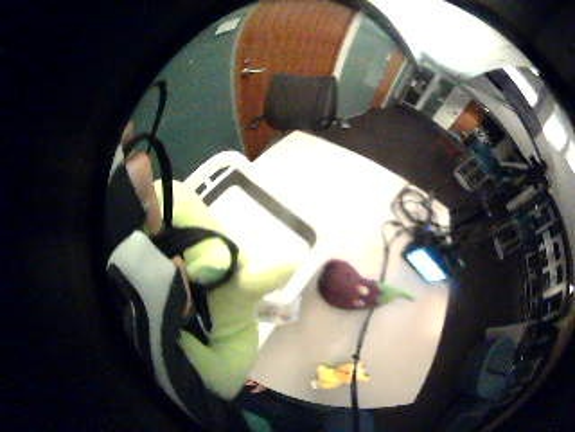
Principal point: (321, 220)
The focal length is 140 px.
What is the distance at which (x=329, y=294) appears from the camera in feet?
0.89
